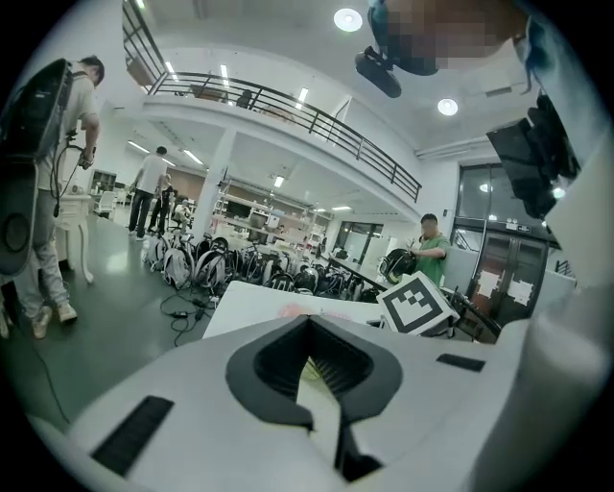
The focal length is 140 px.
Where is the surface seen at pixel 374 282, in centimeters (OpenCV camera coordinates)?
(65.1, 35.2, 129.0)

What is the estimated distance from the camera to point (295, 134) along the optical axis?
226.7cm

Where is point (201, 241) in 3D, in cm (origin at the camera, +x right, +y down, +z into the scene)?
(-144.2, -6.4, 174.2)

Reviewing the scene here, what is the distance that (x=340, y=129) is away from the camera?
110.64 inches

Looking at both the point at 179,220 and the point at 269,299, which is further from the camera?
the point at 179,220

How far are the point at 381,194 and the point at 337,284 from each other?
2.41 meters

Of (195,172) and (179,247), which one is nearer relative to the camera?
(179,247)

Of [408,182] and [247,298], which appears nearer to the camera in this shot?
[247,298]

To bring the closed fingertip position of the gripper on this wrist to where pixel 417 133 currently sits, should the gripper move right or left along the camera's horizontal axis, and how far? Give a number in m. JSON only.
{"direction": "right", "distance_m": 3.474}

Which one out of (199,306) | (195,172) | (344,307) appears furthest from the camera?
(195,172)

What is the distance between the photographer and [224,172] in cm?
220.7

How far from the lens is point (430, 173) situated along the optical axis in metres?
3.42

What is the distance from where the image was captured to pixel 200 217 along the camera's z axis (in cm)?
209.1

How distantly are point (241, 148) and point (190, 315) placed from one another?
350.6 centimetres

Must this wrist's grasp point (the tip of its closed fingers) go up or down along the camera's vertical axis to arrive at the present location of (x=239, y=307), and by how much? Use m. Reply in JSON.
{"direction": "down", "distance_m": 0.106}

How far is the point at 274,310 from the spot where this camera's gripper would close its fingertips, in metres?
0.32

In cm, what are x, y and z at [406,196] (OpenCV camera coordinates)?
(267.2, -133.7, 332.7)

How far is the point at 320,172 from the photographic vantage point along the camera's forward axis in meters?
3.12

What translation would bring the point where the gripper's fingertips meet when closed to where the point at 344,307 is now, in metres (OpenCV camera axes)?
(0.138, 0.182, 0.409)

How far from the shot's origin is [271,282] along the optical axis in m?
1.62

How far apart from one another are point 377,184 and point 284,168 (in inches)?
96.03

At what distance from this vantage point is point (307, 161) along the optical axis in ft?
9.00

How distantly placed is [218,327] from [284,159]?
11.650 ft

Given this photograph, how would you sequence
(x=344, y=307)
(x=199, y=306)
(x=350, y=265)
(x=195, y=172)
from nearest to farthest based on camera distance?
(x=344, y=307) < (x=199, y=306) < (x=350, y=265) < (x=195, y=172)

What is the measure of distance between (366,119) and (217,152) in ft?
12.31

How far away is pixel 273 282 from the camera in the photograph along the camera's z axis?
5.219 ft

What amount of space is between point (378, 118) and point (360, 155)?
5.242 feet
